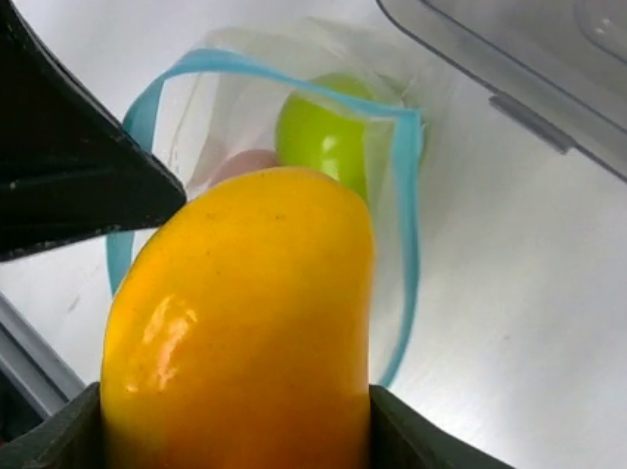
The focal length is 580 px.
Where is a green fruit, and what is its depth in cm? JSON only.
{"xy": [326, 137], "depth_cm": 26.9}
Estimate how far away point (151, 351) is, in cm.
11.0
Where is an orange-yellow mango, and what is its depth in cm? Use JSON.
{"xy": [241, 421], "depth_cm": 10.9}
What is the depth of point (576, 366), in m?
0.288
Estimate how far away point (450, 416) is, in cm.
31.7
